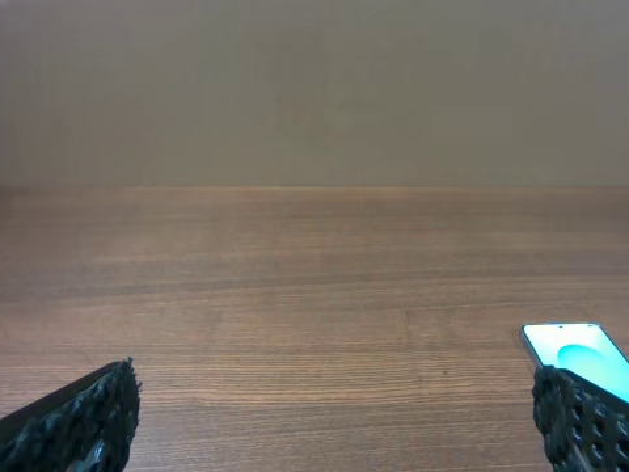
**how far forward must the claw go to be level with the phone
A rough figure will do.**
About 197 millimeters, forward only.

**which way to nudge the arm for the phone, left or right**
The phone? right.

